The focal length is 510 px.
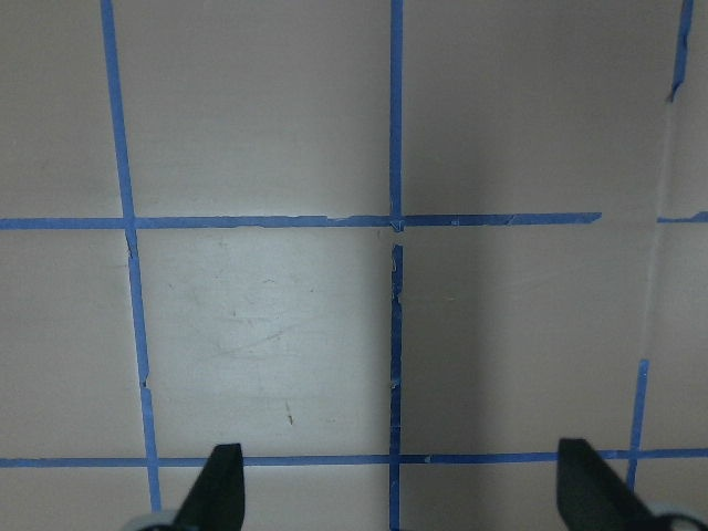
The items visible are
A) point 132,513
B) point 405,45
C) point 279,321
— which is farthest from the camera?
point 132,513

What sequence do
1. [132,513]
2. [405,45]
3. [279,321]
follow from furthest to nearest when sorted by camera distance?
1. [132,513]
2. [279,321]
3. [405,45]

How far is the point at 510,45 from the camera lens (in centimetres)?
43.9

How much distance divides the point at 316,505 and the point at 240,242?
0.916 ft

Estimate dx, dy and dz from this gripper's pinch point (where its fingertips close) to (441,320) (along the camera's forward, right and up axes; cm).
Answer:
(32.7, 6.8, 0.7)

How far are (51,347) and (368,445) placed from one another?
12.61 inches

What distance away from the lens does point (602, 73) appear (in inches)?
17.49

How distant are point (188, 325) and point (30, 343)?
15.2 centimetres

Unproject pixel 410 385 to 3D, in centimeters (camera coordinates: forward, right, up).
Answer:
(50.0, 5.2, -11.5)

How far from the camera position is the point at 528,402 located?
1.659 feet

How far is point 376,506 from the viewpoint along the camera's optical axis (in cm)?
52.6

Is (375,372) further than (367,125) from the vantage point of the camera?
Yes

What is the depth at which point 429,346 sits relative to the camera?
1.616ft

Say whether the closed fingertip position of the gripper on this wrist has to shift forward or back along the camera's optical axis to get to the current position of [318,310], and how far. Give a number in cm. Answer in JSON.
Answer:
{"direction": "forward", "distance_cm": 32.4}

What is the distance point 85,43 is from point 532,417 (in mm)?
533

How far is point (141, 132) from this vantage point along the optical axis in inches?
17.69

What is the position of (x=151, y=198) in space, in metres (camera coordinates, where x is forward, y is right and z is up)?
(0.461, -0.185, 0.062)

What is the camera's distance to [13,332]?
1.589ft

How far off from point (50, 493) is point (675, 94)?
70.7cm

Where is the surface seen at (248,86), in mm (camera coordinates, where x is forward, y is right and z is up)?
(443, -94, 156)

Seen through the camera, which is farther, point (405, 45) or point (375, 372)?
point (375, 372)

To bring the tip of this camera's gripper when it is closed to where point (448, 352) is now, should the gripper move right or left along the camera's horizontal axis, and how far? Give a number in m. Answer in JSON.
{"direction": "right", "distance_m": 0.076}

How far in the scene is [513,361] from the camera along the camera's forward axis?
497 millimetres

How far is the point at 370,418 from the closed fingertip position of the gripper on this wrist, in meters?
0.358

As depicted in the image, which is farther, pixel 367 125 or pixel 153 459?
pixel 153 459

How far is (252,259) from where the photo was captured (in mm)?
473

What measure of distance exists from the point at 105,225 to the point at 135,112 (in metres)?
0.105
